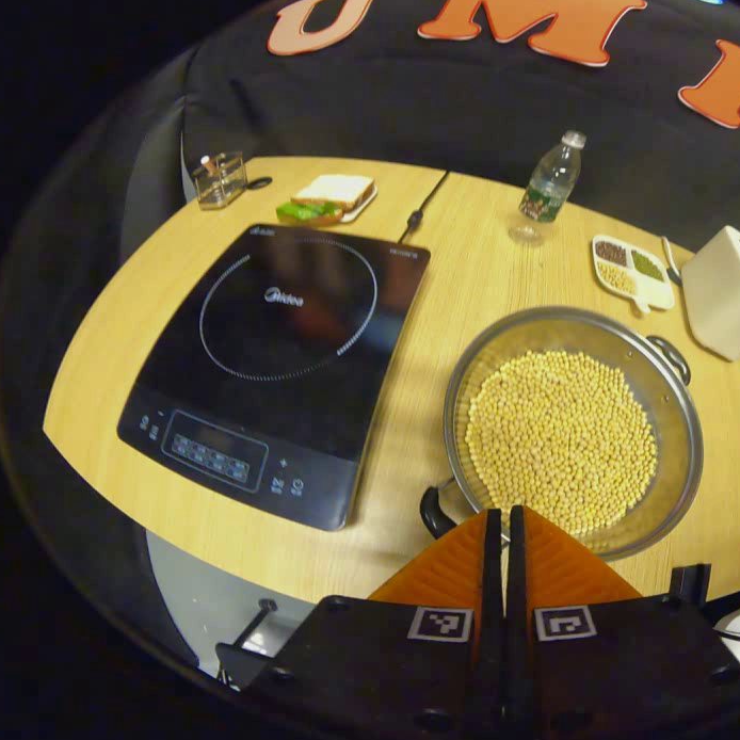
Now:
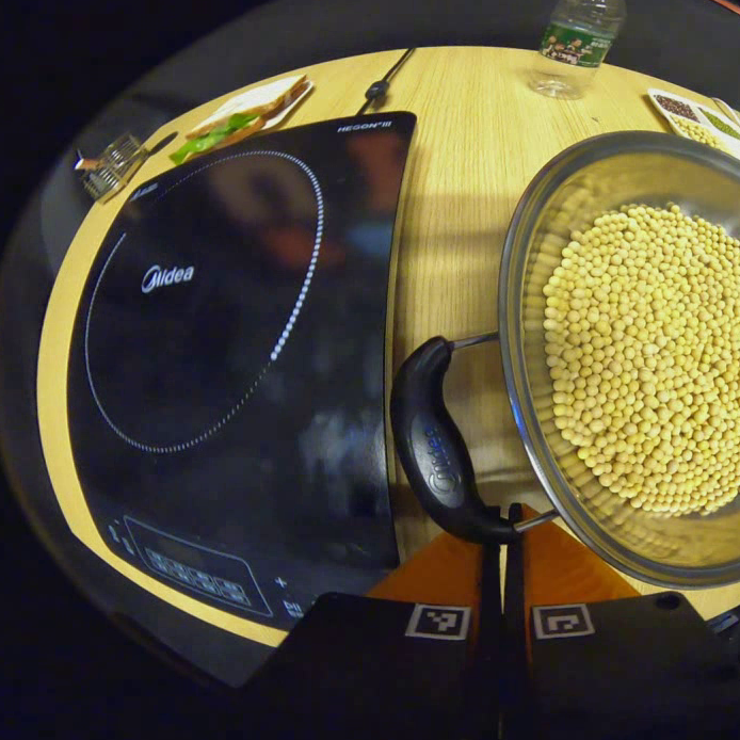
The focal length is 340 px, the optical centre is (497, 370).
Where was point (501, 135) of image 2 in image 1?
[467, 276]
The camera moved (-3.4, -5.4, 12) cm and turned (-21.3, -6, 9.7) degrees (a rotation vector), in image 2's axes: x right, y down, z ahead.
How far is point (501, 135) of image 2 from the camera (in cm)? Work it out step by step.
In image 1: (467, 276)
Lens distortion: too large to triangulate
Depth ≈ 20.0 cm
